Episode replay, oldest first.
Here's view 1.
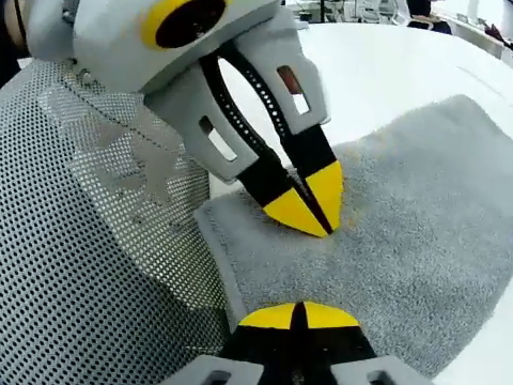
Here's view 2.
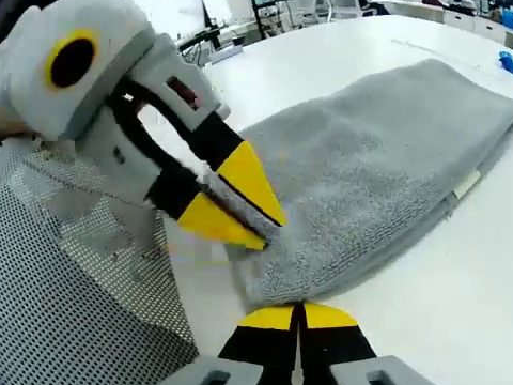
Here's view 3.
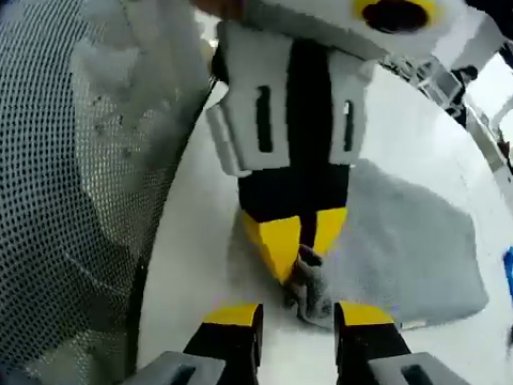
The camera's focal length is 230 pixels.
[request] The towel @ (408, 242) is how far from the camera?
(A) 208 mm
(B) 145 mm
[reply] (A) 208 mm
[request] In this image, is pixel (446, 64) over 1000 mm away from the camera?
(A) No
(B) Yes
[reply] (B) Yes
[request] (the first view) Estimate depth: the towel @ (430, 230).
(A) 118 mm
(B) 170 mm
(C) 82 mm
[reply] (A) 118 mm
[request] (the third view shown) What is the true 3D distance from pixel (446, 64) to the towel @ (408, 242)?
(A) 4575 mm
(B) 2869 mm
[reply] (A) 4575 mm
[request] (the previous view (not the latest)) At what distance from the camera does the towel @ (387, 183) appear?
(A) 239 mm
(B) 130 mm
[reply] (B) 130 mm
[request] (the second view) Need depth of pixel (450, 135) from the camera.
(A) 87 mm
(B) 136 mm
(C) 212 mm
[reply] (B) 136 mm
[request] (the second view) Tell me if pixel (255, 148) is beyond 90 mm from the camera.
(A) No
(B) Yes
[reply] (B) Yes
